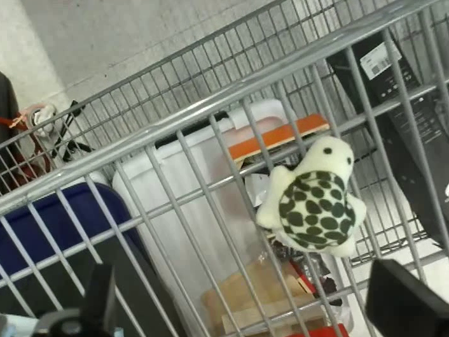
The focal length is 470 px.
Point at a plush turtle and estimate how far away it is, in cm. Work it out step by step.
Location: (315, 206)
Opposite edges: (299, 250), (335, 136)
Span in the image = sqrt((335 - 299)**2 + (250 - 136)**2) = 120 px
Real span ~ 6.8 cm
Distance = focal length * real span / span in the image = 470 * 6.8 / 120 = 26.6 cm
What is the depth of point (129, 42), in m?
0.94
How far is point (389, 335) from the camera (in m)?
0.15
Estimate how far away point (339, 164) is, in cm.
25.2
